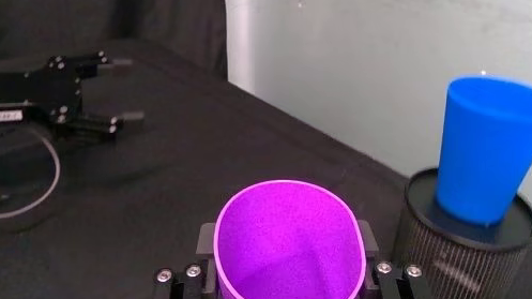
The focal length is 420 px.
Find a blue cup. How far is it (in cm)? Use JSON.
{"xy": [501, 120], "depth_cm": 23.2}
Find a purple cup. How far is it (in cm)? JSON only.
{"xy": [289, 248], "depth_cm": 16.9}
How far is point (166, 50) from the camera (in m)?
0.823
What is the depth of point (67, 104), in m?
0.366
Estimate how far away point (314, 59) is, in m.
0.930
